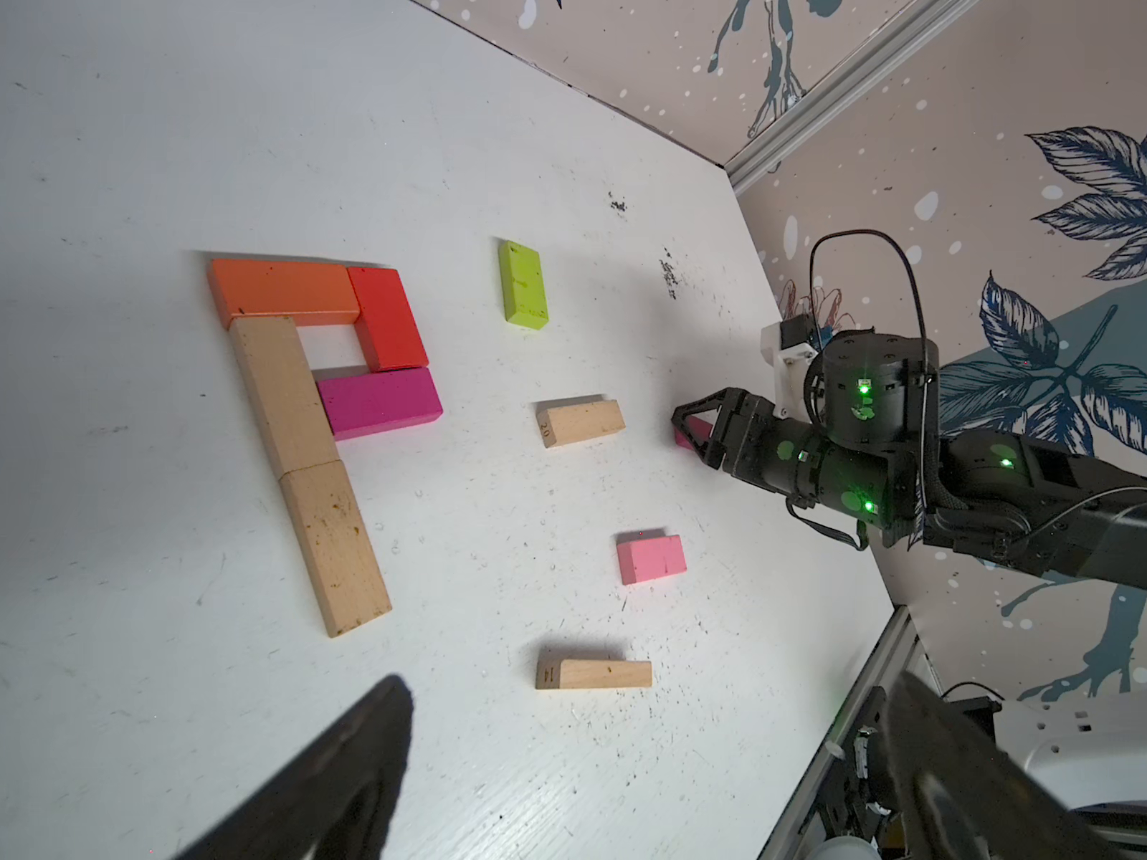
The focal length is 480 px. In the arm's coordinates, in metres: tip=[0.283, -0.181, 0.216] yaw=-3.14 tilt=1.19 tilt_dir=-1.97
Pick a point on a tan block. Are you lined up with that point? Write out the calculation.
Tan block: at (340, 560)
Spot straight below the gripper: (330, 723)
Error right in the picture: about -0.020 m (measured in the arm's xy plane; from this camera angle, the point appears right of the landing spot)
Error up in the picture: about 0.061 m
Picture right, in the arm's axes = (cos(yaw), sin(yaw)) = (cos(-3.14), sin(-3.14)) = (-1.000, -0.002)
Picture up, in the arm's axes = (-sin(yaw), cos(yaw)) = (0.002, -1.000)
Move = error right * picture right + error up * picture up = -0.020 * (-1.000, -0.002) + 0.061 * (0.002, -1.000) = (0.020, -0.061) m
Target = tip + move = (0.283, -0.181) + (0.020, -0.061) = (0.303, -0.242) m
Distance to move = sqrt(0.020^2 + (-0.061)^2) = 0.064 m
Lined up (within 0.02 m)? 0.064 >= 0.02, so no
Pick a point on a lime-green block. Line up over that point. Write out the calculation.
Lime-green block: at (522, 276)
Spot straight below the gripper: (330, 723)
Error right in the picture: about 0.040 m
Error up in the picture: about 0.281 m
Picture right, in the arm's axes = (cos(yaw), sin(yaw)) = (cos(-3.14), sin(-3.14)) = (-1.000, -0.002)
Picture up, in the arm's axes = (-sin(yaw), cos(yaw)) = (0.002, -1.000)
Move = error right * picture right + error up * picture up = 0.040 * (-1.000, -0.002) + 0.281 * (0.002, -1.000) = (-0.039, -0.281) m
Target = tip + move = (0.283, -0.181) + (-0.039, -0.281) = (0.244, -0.462) m
Distance to move = sqrt((-0.039)^2 + (-0.281)^2) = 0.284 m
Lined up before moving (within 0.02 m)? 0.284 >= 0.02, so no
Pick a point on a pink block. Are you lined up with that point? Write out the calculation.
Pink block: at (383, 401)
Spot straight below the gripper: (330, 723)
Error right in the picture: about -0.024 m (measured in the arm's xy plane; from this camera angle, the point appears right of the landing spot)
Error up in the picture: about 0.142 m
Picture right, in the arm's axes = (cos(yaw), sin(yaw)) = (cos(-3.14), sin(-3.14)) = (-1.000, -0.002)
Picture up, in the arm's axes = (-sin(yaw), cos(yaw)) = (0.002, -1.000)
Move = error right * picture right + error up * picture up = -0.024 * (-1.000, -0.002) + 0.142 * (0.002, -1.000) = (0.024, -0.142) m
Target = tip + move = (0.283, -0.181) + (0.024, -0.142) = (0.307, -0.323) m
Distance to move = sqrt(0.024^2 + (-0.142)^2) = 0.144 m
Lined up (within 0.02 m)? 0.144 >= 0.02, so no
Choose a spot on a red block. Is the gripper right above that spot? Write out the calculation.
Red block: at (388, 335)
Spot straight below the gripper: (330, 723)
Error right in the picture: about -0.033 m (measured in the arm's xy plane; from this camera angle, the point appears right of the landing spot)
Error up in the picture: about 0.181 m
Picture right, in the arm's axes = (cos(yaw), sin(yaw)) = (cos(-3.14), sin(-3.14)) = (-1.000, -0.002)
Picture up, in the arm's axes = (-sin(yaw), cos(yaw)) = (0.002, -1.000)
Move = error right * picture right + error up * picture up = -0.033 * (-1.000, -0.002) + 0.181 * (0.002, -1.000) = (0.033, -0.181) m
Target = tip + move = (0.283, -0.181) + (0.033, -0.181) = (0.316, -0.362) m
Distance to move = sqrt(0.033^2 + (-0.181)^2) = 0.184 m
Lined up (within 0.02 m)? 0.184 >= 0.02, so no
